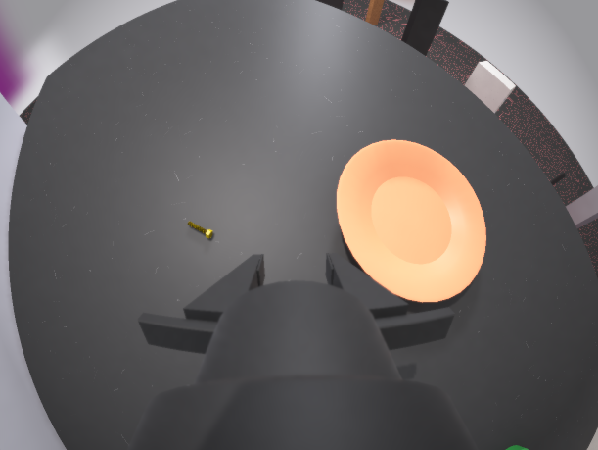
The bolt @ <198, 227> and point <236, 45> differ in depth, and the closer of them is the bolt @ <198, 227>.
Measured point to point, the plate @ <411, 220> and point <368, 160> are 6.7 cm apart.
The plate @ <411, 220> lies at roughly 19.7 cm from the camera.
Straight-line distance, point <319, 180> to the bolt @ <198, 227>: 11.4 cm.
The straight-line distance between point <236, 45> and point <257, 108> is 18.6 cm.
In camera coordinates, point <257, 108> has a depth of 24.4 cm.
